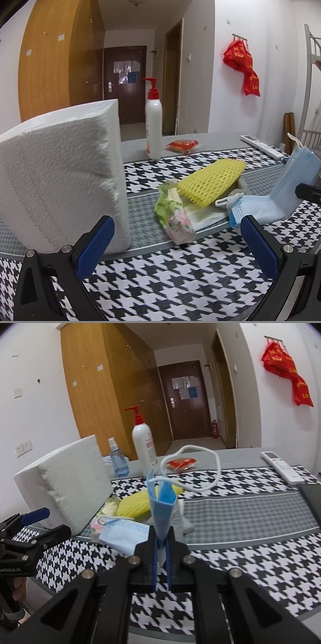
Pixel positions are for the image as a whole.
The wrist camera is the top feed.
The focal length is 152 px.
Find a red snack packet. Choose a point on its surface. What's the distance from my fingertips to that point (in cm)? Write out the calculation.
Where the fingertips would meet: at (176, 211), depth: about 13.1 cm
Red snack packet: at (183, 145), depth: about 41.1 cm
Forward = object depth - fingertip depth = 41.1 - 13.1 = 28.0 cm
Right of the fingertips: about 1.7 cm
Down from the fingertips: about -10.5 cm
Total distance = sqrt(forward^2 + right^2 + down^2) = sqrt(28.0^2 + 1.7^2 + (-10.5)^2) = 30.0 cm
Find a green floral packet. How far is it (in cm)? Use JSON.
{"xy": [173, 212], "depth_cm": 17.8}
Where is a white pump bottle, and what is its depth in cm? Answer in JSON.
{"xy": [153, 121], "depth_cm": 32.4}
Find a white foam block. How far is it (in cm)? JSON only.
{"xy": [53, 177], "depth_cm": 9.0}
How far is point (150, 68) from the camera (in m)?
3.04
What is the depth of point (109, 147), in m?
0.11
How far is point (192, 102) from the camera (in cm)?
161.9
